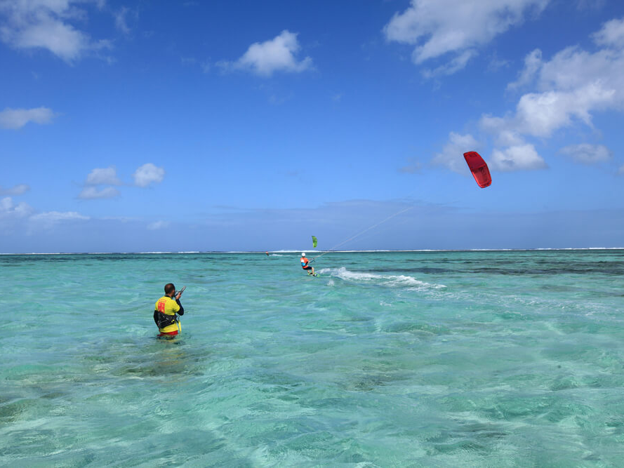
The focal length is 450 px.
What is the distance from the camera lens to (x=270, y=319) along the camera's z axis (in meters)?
15.9

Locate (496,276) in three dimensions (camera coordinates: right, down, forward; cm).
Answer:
(1476, 339, 3636)

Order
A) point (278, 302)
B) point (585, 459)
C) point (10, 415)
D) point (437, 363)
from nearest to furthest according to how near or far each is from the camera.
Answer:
point (585, 459), point (10, 415), point (437, 363), point (278, 302)

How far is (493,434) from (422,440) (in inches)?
37.5

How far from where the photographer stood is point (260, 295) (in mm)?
23936

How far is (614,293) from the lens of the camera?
22473 millimetres

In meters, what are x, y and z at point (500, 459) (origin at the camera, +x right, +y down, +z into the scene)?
(2.21, 2.65, 5.31)

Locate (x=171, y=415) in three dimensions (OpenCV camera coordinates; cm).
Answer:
(-211, 273, 679)

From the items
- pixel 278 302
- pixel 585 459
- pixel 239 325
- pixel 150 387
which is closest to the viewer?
pixel 585 459

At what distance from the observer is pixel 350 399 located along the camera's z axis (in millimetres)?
7424

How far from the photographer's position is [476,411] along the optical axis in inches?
271

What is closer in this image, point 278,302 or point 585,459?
point 585,459

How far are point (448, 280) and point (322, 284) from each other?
385 inches

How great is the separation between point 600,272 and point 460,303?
27.2 m

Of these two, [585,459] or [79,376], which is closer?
[585,459]

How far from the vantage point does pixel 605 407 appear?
22.9 ft

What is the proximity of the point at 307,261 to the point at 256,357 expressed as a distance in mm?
22976

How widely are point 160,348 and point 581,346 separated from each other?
33.8 feet

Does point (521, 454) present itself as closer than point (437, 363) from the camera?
Yes

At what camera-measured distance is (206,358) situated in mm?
10227

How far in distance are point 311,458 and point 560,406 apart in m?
4.14

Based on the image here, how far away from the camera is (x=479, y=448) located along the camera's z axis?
5643 mm

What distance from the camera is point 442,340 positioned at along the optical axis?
472 inches
